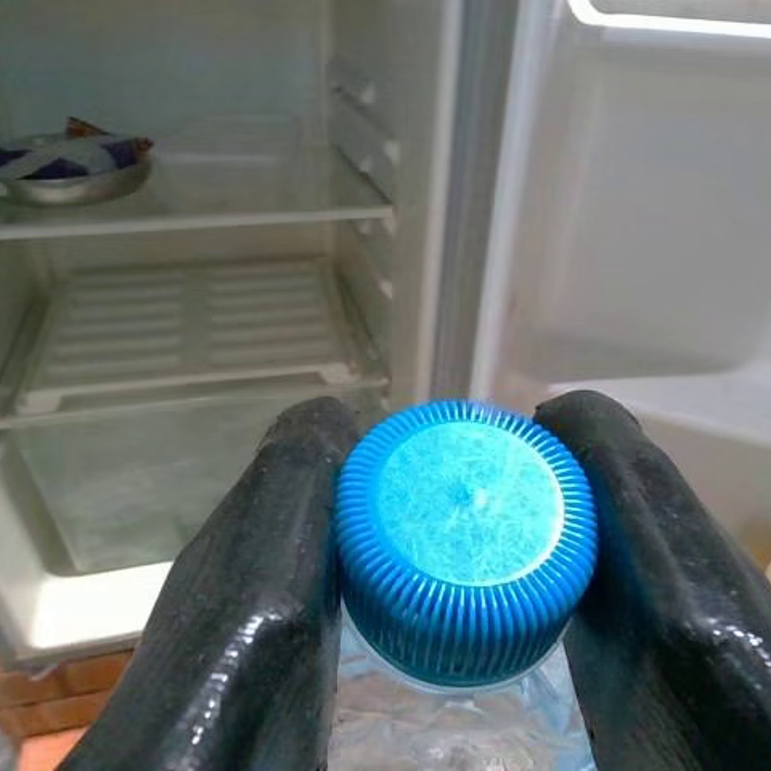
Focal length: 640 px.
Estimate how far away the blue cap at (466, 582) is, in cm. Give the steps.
True size ≈ 3.3 cm
Edge pixels: (466, 402), (466, 686)
Size in pixels = 686 - 402 = 284 px
Depth = focal length · true size / size in pixels = 640 · 3.3 / 284 = 7.4 cm
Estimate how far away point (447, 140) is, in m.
0.470
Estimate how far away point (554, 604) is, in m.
0.068
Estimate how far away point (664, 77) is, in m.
0.327
